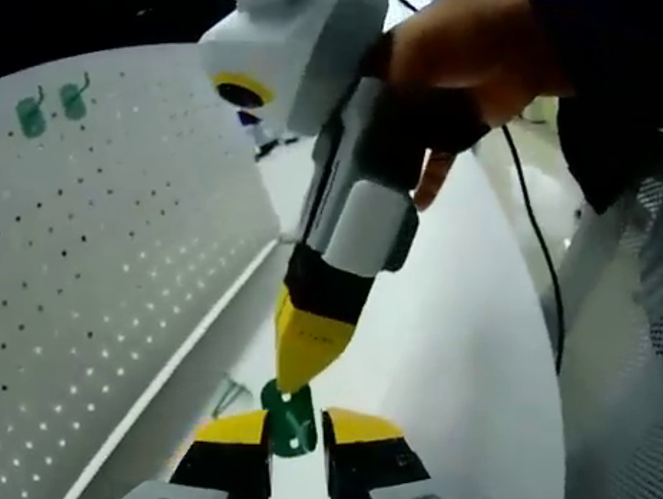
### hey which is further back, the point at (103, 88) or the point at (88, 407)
point at (103, 88)

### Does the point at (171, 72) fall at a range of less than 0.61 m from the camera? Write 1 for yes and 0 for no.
1

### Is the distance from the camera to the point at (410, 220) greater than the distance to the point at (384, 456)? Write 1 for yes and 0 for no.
1

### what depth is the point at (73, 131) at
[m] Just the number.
0.202

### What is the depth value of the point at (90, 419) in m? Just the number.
0.188

